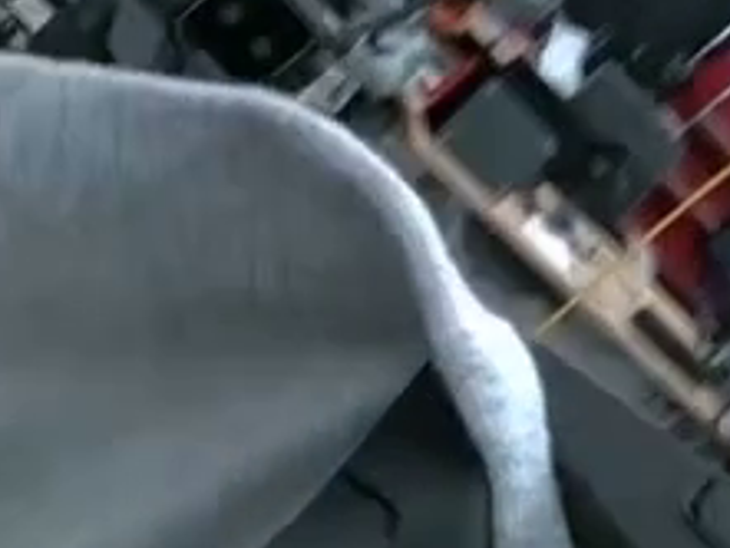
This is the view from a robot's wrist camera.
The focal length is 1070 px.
In camera coordinates, pixel [625, 212] has a depth of 309.2 cm.
In this image, the depth of pixel [173, 351] is roughly 12.5 cm.
The z-distance from the camera to pixel [305, 47] is 43.5 cm.
Looking at pixel [292, 84] and pixel [622, 450], the one further back is pixel [292, 84].
The Euclidean distance from pixel [609, 107] to pixel [398, 8] measures 119.4 cm.
